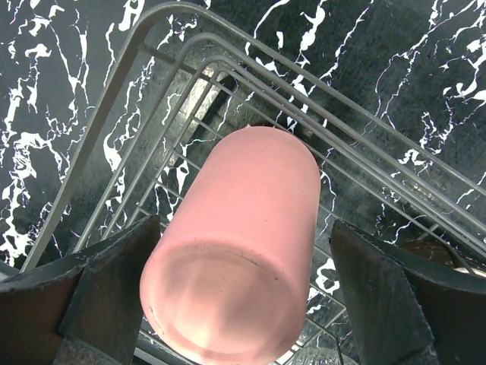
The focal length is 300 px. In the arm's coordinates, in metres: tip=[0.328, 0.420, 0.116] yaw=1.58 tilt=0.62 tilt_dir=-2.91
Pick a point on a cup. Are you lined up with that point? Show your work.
Cup: pixel (243, 251)
Spot straight below the gripper: (242, 224)
Gap right in the image ≈ 0.010 m
Gap up in the image ≈ 0.014 m, after correcting for the viewing angle (in raw pixels, the point is below the landing spot)
Image right, in the arm's axes = (cos(yaw), sin(yaw)) = (cos(1.58), sin(1.58)) = (-0.009, 1.000)
Image up, in the arm's axes = (-sin(yaw), cos(yaw)) = (-1.000, -0.009)
Move = gap right × image right + gap up × image up = 0.010 × (-0.009, 1.000) + 0.014 × (-1.000, -0.009) = (-0.014, 0.010) m
Goal = tip + move = (0.328, 0.420) + (-0.014, 0.010) = (0.314, 0.430) m
Distance to move = √((-0.014)² + 0.010²) = 0.017 m
Lined up (within 0.02 m)? 0.017 < 0.02, so yes
